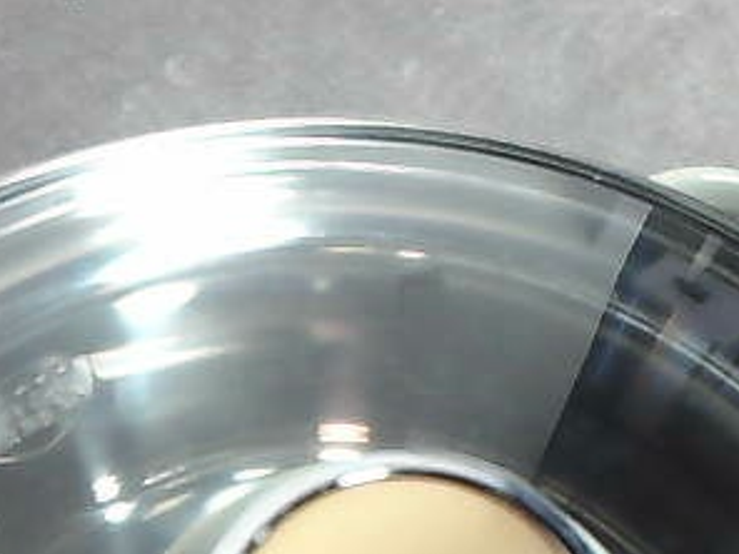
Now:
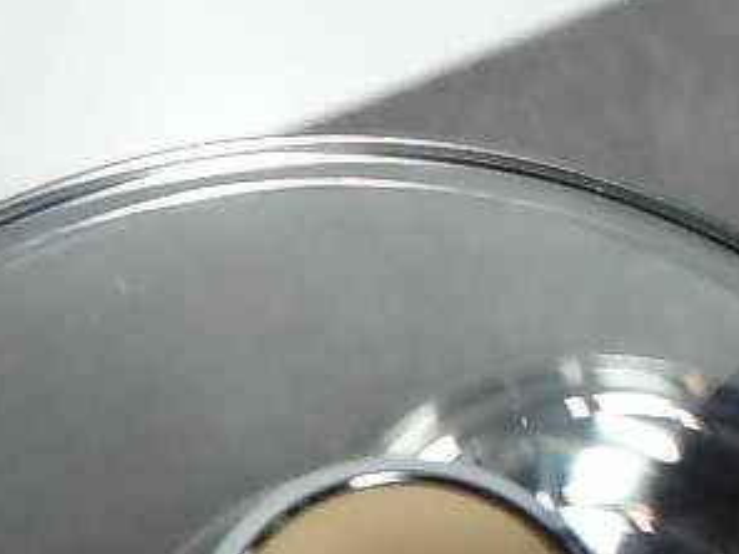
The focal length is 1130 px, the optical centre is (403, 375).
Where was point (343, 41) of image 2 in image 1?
out of view
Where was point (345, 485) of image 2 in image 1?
moved
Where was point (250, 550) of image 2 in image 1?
moved
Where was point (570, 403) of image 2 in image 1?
out of view
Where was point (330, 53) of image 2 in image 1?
out of view
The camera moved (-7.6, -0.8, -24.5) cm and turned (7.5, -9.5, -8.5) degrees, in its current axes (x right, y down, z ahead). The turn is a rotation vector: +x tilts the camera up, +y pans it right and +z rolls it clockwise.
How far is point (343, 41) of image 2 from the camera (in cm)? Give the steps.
Same point in image 1: out of view, so can't triangulate
Depth ≈ 73.7 cm
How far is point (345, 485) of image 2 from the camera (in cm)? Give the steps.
Same point in image 1: it moved, so can't triangulate
Depth ≈ 11.4 cm
